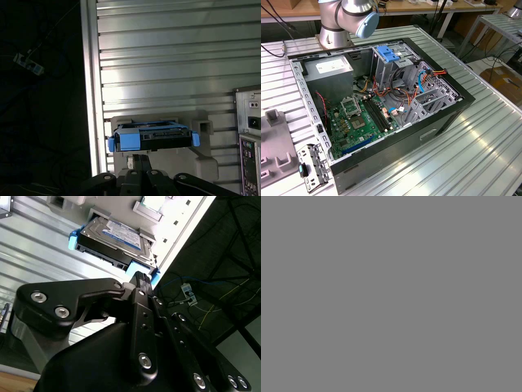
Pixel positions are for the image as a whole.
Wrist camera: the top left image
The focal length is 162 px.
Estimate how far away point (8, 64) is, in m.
1.204
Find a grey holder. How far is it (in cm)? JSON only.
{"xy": [203, 164], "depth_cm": 22.0}
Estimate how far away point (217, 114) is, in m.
0.366
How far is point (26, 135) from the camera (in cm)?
120.1
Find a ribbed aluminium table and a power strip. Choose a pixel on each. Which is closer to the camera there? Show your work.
Ribbed aluminium table: at (162, 61), depth ≈ 37.1 cm
Power strip: at (29, 64), depth ≈ 120.3 cm
Comparison: 37.1 < 120.3
Answer: ribbed aluminium table
